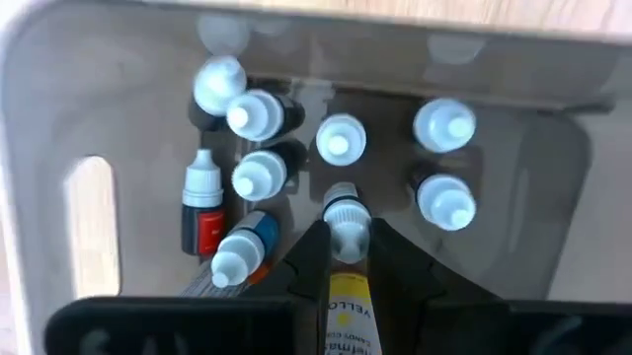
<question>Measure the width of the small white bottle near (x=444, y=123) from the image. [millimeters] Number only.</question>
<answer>20</answer>
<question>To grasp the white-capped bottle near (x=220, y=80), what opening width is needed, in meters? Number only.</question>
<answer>0.015</answer>
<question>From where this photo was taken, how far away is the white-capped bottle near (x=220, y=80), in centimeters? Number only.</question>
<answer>10.6</answer>
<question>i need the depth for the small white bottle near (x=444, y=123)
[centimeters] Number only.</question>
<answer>10.0</answer>
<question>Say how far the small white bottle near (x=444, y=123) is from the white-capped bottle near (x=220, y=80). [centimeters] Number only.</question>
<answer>7.4</answer>
